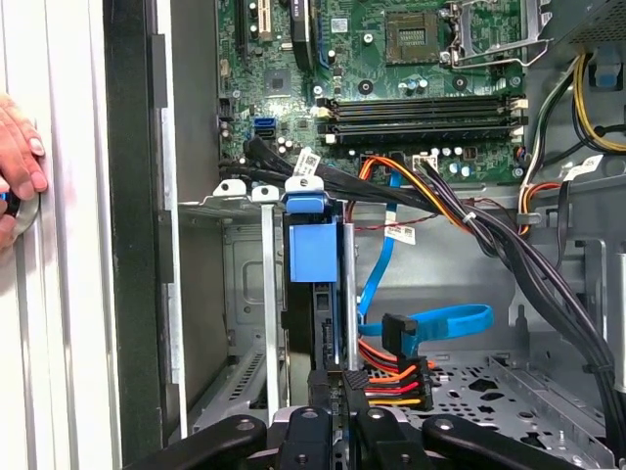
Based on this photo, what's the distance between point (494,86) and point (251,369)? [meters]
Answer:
0.288 m
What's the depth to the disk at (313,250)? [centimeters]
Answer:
17.6 cm
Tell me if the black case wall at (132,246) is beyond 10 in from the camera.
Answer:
No
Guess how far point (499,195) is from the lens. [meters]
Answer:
0.316 m
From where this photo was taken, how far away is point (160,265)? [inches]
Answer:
6.6 in
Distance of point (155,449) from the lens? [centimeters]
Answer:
16.5 cm
